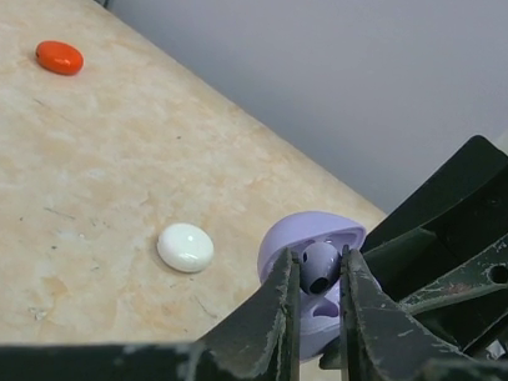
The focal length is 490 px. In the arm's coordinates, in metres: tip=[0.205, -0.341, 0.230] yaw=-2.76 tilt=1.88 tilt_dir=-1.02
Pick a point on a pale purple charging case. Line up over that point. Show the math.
Pale purple charging case: pixel (301, 229)
Spot straight below the gripper: (322, 260)
Error right in the picture ≈ -0.006 m
Error up in the picture ≈ 0.017 m
Picture right, in the arm's axes = (cos(yaw), sin(yaw)) = (cos(-2.76), sin(-2.76)) = (-0.928, -0.372)
Picture up, in the arm's axes = (-sin(yaw), cos(yaw)) = (0.372, -0.928)
Move = error right × picture right + error up × picture up = -0.006 × (-0.928, -0.372) + 0.017 × (0.372, -0.928) = (0.012, -0.014) m
Goal = tip + move = (0.205, -0.341) + (0.012, -0.014) = (0.217, -0.355) m
Distance to move = √(0.012² + (-0.014)²) = 0.018 m
Lined up before the move (within 0.02 m)? 0.018 < 0.02, so yes
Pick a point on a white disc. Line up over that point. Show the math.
White disc: pixel (184, 244)
Spot straight below the gripper: (322, 260)
Error right in the picture ≈ -0.038 m
Error up in the picture ≈ 0.221 m
Picture right, in the arm's axes = (cos(yaw), sin(yaw)) = (cos(-2.76), sin(-2.76)) = (-0.928, -0.372)
Picture up, in the arm's axes = (-sin(yaw), cos(yaw)) = (0.372, -0.928)
Move = error right × picture right + error up × picture up = -0.038 × (-0.928, -0.372) + 0.221 × (0.372, -0.928) = (0.117, -0.191) m
Goal = tip + move = (0.205, -0.341) + (0.117, -0.191) = (0.322, -0.532) m
Distance to move = √(0.117² + (-0.191)²) = 0.224 m
Lined up before the move (within 0.02 m)? 0.224 ≥ 0.02, so no
